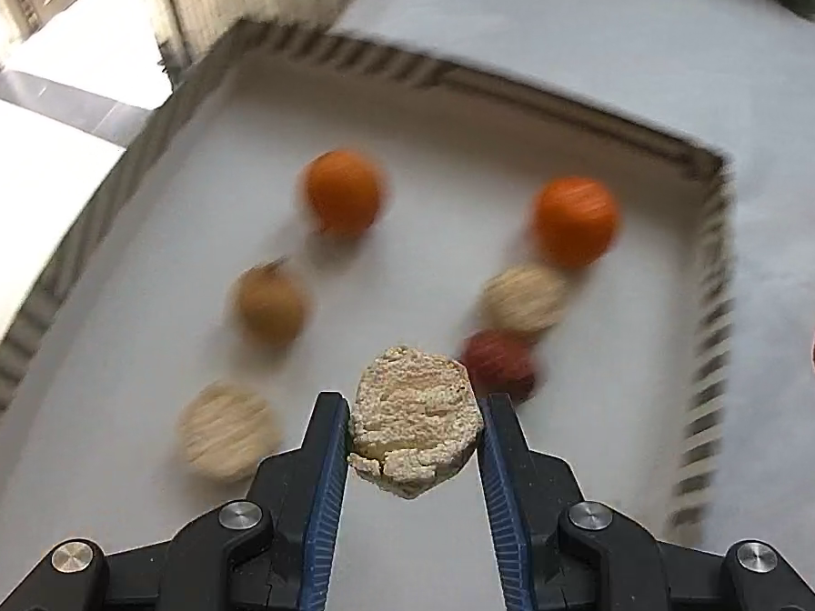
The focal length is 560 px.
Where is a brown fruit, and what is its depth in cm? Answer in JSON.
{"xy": [270, 300], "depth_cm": 17.4}
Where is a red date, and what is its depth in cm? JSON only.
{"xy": [496, 359], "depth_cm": 17.8}
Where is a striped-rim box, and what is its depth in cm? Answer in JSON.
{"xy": [718, 305], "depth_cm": 17.5}
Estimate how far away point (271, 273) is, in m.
0.178
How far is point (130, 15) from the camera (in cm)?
146.0
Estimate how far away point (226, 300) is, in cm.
19.7
